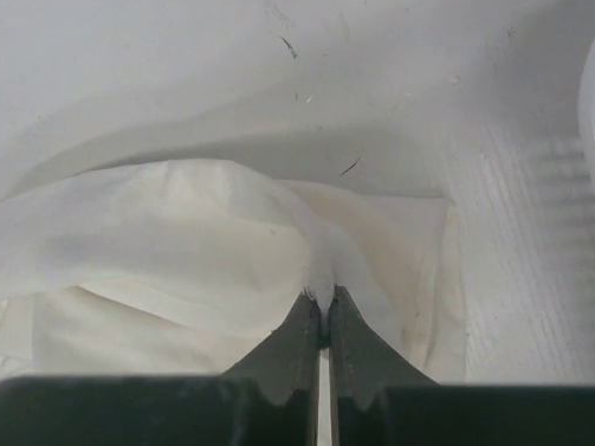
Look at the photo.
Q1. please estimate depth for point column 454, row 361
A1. 237 millimetres.

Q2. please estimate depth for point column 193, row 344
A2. 249 millimetres.

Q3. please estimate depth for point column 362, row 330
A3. 102 millimetres.

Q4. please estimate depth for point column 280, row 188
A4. 223 millimetres.

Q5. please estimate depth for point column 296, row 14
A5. 234 millimetres.

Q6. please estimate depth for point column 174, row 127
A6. 269 millimetres.

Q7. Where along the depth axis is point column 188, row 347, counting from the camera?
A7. 250 millimetres.

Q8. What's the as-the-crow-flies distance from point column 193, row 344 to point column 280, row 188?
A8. 99 millimetres.

